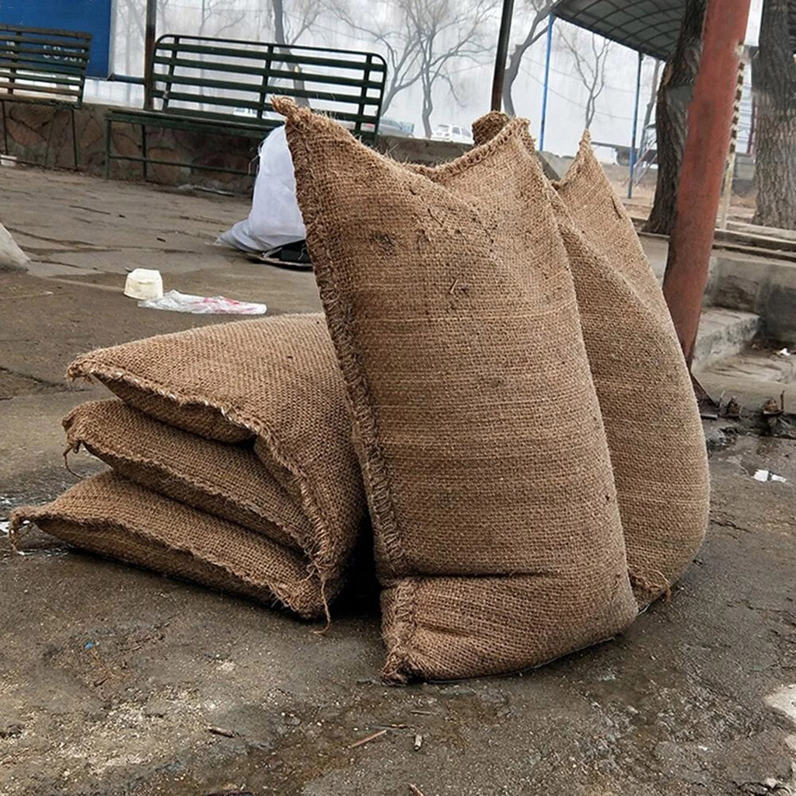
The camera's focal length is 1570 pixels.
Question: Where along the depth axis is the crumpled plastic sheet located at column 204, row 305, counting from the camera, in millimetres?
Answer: About 4373 millimetres

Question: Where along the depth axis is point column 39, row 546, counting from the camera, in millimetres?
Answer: About 2896 millimetres

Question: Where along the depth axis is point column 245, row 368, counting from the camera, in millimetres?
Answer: About 2856 millimetres

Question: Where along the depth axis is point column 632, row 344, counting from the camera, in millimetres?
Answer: About 2881 millimetres

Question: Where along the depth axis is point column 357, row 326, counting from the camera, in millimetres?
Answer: About 2703 millimetres

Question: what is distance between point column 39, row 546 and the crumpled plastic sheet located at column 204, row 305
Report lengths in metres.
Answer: About 1.575 metres

